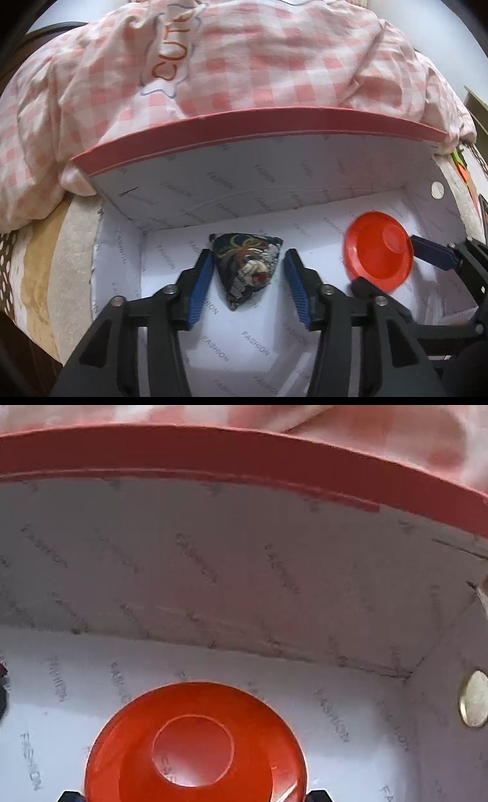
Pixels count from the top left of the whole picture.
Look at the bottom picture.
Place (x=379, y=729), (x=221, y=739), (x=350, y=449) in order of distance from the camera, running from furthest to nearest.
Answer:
1. (x=379, y=729)
2. (x=221, y=739)
3. (x=350, y=449)

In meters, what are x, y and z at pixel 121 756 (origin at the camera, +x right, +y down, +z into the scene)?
(-0.039, 0.048, 0.113)

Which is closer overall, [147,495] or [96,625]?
[147,495]

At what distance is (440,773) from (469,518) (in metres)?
0.084

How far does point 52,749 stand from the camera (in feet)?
0.394

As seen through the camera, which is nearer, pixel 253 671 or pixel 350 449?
pixel 350 449

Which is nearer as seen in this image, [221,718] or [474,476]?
[221,718]

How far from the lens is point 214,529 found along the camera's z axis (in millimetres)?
117

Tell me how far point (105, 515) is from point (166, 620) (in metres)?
0.051

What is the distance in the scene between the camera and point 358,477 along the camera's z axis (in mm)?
97

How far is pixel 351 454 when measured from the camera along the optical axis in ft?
0.302

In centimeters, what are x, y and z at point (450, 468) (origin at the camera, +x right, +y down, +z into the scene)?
(9.4, -6.7, 15.6)

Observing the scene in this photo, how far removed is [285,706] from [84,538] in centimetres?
9.3

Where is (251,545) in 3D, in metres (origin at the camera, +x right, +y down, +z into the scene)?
(0.002, -0.018, 0.120)

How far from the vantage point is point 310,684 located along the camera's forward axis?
149 mm

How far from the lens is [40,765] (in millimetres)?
115

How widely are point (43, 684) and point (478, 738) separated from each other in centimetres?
15.7

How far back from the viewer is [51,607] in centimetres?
14.9

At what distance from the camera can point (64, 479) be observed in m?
0.105

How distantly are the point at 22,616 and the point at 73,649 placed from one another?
0.102 feet

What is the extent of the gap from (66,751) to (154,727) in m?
0.036

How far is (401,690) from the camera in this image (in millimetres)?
152

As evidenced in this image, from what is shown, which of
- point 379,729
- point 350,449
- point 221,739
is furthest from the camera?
point 379,729
